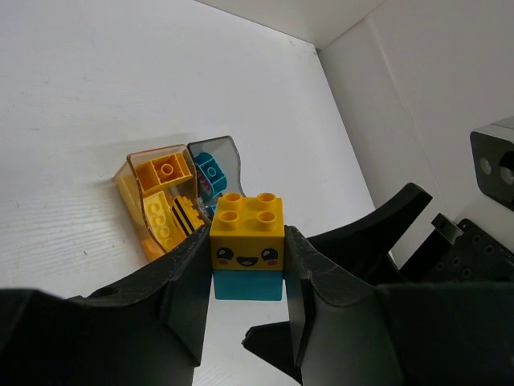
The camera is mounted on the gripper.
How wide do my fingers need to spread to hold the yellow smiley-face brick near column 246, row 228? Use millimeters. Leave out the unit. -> 31
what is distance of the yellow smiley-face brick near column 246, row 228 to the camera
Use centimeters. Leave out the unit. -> 13
